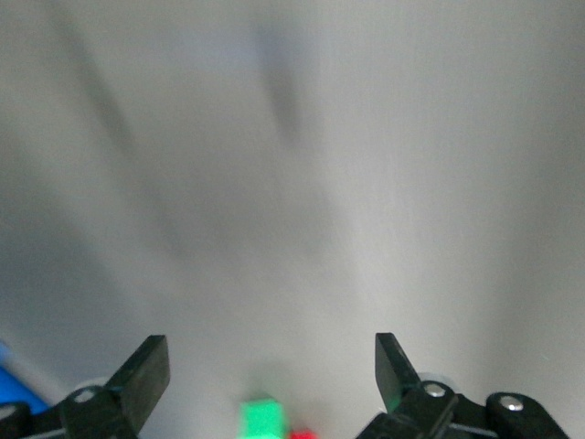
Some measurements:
the green cube at pixel (262, 418) above/below tool axis (wrist cam)	down: 13.9 cm
the green cube at pixel (262, 418) L/R	left
tool tip to the green cube at pixel (262, 418) along axis	16.1 cm
